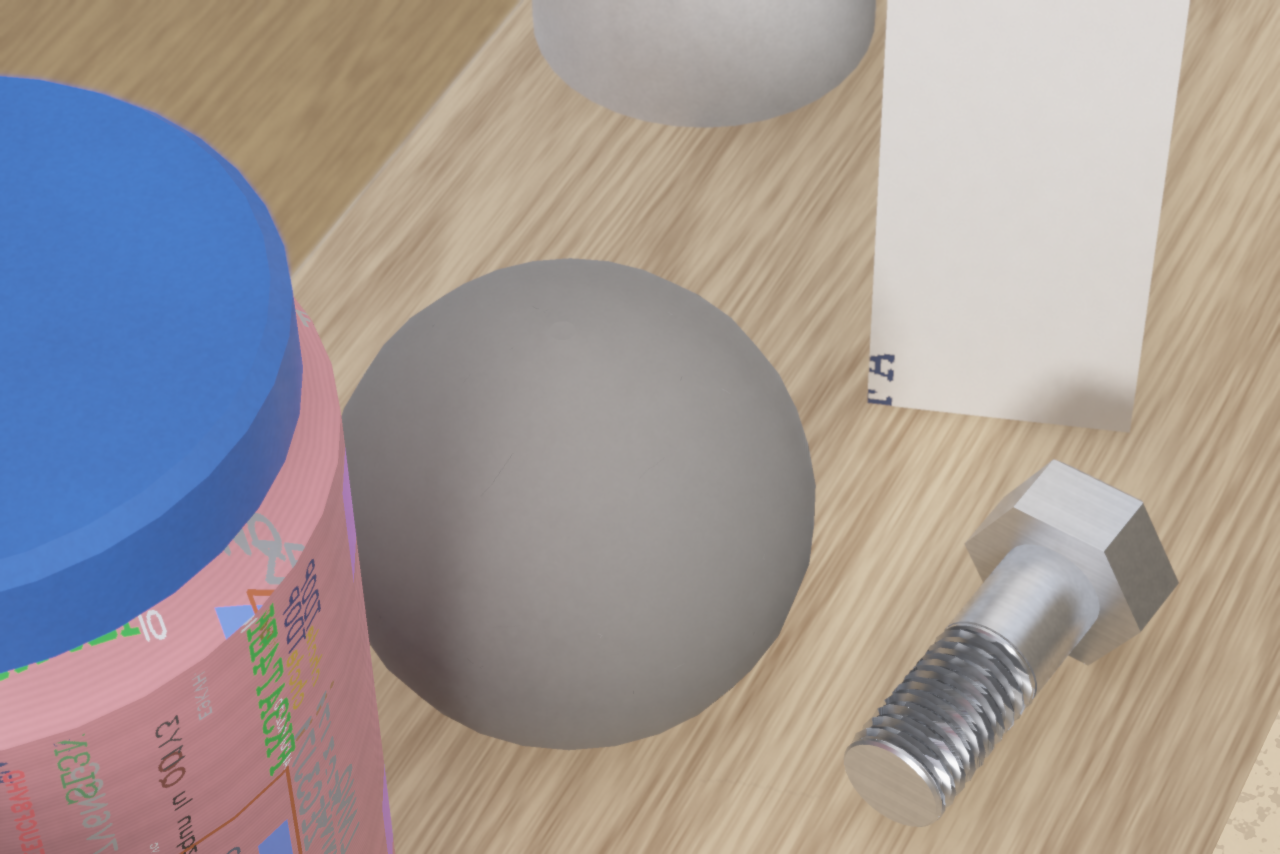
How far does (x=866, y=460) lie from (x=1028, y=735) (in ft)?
0.186

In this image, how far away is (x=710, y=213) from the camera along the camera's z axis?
1.721 feet

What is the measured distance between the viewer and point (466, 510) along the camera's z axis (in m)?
0.405

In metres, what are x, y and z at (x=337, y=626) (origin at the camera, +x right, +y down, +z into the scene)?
(-0.032, 0.021, 0.334)

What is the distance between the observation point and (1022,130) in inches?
17.64

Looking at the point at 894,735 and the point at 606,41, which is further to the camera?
the point at 606,41

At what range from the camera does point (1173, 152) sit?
1.748 ft

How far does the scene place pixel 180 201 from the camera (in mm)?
324

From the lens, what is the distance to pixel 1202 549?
473mm

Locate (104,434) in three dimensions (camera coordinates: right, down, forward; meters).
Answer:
(-0.050, 0.001, 0.301)

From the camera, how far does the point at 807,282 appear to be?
0.513 m

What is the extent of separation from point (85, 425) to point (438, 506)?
0.109 meters

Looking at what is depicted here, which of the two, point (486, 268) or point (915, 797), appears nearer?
point (915, 797)

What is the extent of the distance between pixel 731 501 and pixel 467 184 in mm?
136

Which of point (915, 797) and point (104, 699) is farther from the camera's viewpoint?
point (915, 797)

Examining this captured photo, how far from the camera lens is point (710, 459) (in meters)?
0.409

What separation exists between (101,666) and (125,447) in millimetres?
21
